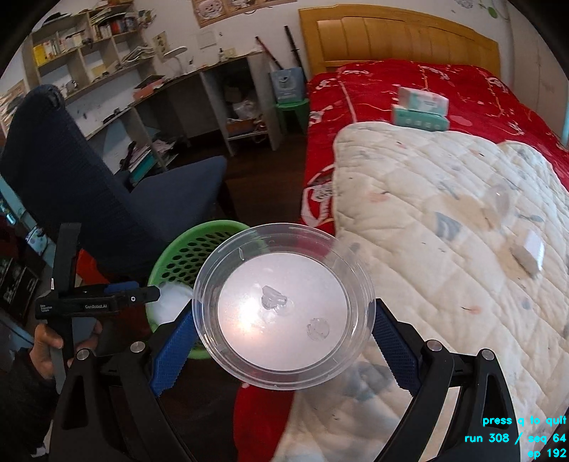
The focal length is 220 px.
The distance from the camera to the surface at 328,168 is 45.3 cm.
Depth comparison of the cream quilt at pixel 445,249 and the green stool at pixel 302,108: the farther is the green stool.
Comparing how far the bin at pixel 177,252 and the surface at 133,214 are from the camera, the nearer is the surface at 133,214.
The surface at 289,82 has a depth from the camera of 132.7 cm.
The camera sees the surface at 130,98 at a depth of 135.3 cm.
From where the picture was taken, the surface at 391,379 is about 14.1 cm away.
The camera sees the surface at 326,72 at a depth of 125.6 cm.
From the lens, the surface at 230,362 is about 9.9 cm away.
